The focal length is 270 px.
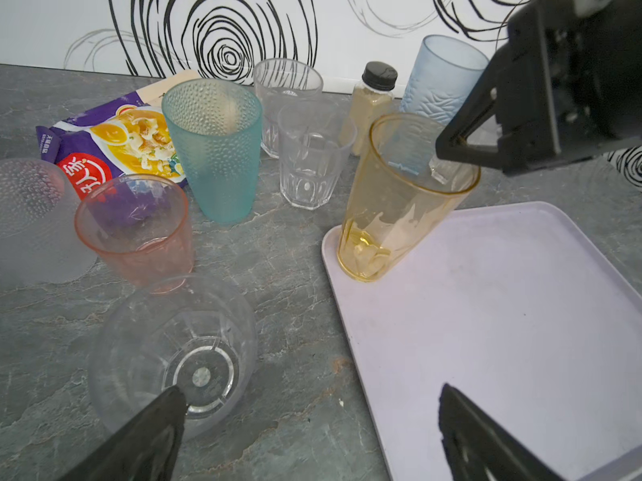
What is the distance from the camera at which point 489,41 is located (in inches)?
21.04

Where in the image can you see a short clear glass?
(175, 353)

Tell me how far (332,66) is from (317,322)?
0.456m

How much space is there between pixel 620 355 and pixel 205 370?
1.410ft

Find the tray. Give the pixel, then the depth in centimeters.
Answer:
(514, 311), 30.7 centimeters

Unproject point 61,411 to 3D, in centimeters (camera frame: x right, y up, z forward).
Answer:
(-18.5, -11.4, 18.5)

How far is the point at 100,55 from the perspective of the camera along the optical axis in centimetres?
42.1

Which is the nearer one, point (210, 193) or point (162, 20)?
point (210, 193)

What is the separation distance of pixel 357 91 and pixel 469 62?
136 millimetres

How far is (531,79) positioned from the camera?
0.122 metres

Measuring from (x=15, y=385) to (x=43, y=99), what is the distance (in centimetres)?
34.9

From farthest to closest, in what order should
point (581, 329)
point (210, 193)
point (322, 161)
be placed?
point (581, 329) > point (322, 161) > point (210, 193)

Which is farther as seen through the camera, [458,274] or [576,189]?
[576,189]

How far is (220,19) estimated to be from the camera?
42.7cm

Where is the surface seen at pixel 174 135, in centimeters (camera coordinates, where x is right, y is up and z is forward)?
(-11.7, 7.8, 21.2)

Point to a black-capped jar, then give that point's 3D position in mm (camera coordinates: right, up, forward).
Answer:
(372,109), at (65, 158, 353)

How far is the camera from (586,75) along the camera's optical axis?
4.80 inches

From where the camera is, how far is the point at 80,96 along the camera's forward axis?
1.196 feet

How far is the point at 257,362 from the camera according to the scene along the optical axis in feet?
0.747

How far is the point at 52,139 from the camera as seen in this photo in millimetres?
297
